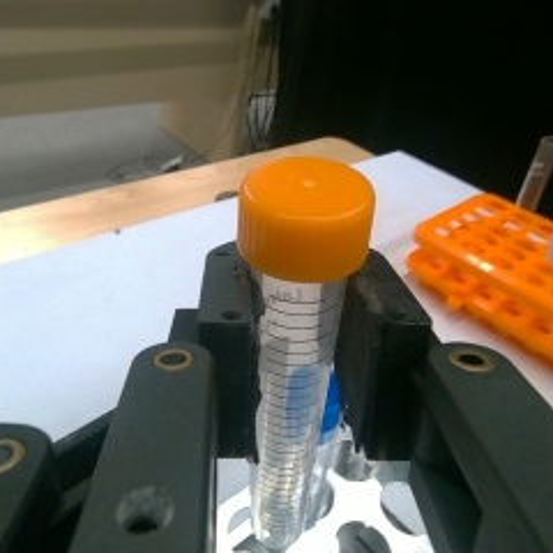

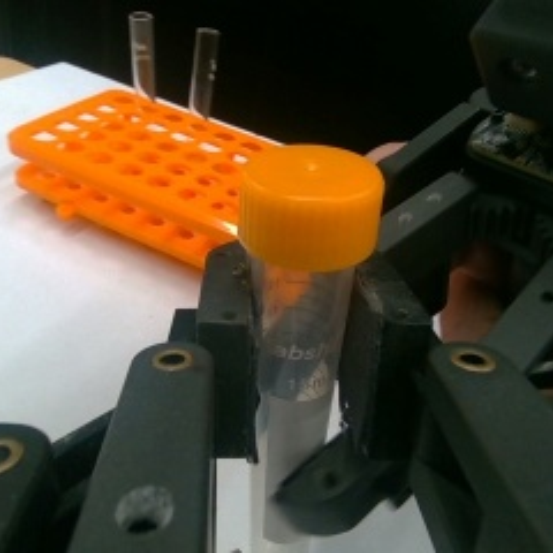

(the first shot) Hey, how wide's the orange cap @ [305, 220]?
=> roughly 2.2 cm
